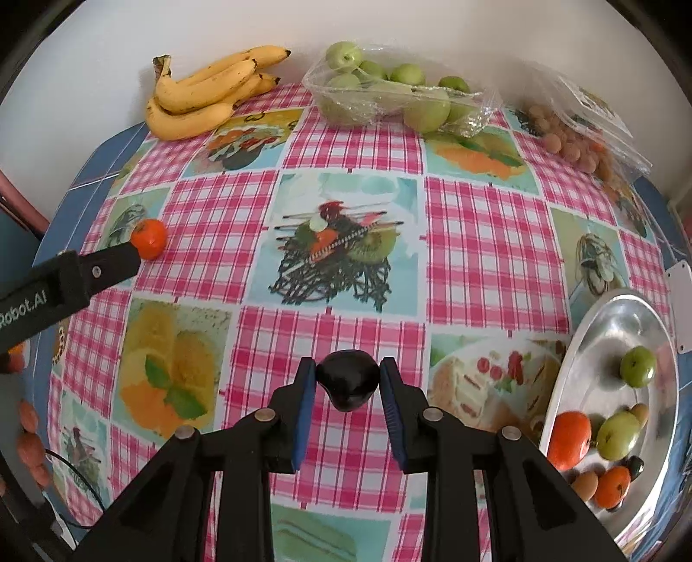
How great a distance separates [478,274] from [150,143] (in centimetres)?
45.4

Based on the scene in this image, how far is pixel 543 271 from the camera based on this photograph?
0.529 feet

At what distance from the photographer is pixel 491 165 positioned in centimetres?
19.6

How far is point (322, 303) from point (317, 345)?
26mm

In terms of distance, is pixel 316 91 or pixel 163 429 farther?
pixel 316 91

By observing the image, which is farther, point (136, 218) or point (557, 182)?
point (136, 218)

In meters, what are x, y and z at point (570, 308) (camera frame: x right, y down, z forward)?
(0.174, 0.009, 0.150)

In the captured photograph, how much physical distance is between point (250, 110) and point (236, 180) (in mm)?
141

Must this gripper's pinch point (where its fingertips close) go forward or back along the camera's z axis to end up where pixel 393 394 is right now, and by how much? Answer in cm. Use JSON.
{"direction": "back", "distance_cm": 4.2}

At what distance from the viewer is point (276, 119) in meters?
0.243

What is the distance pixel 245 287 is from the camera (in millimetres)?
174

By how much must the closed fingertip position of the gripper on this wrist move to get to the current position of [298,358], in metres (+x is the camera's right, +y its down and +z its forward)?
(-0.029, 0.001, 0.026)

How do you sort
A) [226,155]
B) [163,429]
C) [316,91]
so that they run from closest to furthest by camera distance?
[163,429], [316,91], [226,155]

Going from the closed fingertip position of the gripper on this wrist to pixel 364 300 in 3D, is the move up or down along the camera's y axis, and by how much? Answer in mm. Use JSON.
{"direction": "up", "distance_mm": 34}

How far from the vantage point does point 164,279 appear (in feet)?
0.599

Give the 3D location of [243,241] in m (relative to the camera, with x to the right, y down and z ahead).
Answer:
(-0.076, -0.041, 0.187)

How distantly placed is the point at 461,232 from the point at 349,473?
176 millimetres

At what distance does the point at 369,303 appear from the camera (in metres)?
0.164

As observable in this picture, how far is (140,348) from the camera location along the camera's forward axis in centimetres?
16.4

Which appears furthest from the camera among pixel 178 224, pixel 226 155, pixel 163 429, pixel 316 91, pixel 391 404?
pixel 226 155

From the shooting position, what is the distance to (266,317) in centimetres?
16.5

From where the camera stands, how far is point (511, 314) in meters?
0.154

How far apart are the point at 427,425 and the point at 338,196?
170mm

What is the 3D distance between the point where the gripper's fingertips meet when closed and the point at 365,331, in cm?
3.4

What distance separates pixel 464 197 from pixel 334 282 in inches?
4.87

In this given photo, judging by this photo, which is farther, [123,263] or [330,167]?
[330,167]

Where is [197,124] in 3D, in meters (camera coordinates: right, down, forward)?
(-0.176, -0.206, 0.232)
